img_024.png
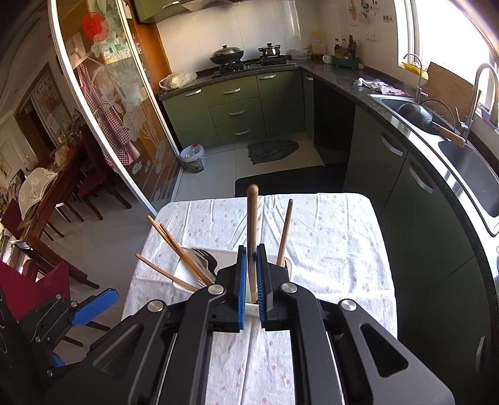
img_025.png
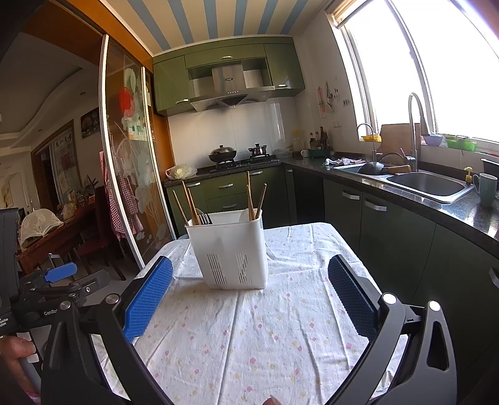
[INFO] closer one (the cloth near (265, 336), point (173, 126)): the cloth near (265, 336)
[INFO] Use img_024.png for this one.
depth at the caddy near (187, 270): 0.24 m
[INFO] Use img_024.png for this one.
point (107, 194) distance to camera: 2.02 m
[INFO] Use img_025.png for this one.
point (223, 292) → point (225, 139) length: 2.29 m
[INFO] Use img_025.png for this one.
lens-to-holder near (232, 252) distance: 0.35 m
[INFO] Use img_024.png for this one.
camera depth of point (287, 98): 1.54 m
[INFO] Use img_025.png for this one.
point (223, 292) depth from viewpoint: 0.38 m
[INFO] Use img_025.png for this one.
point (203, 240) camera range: 0.35 m
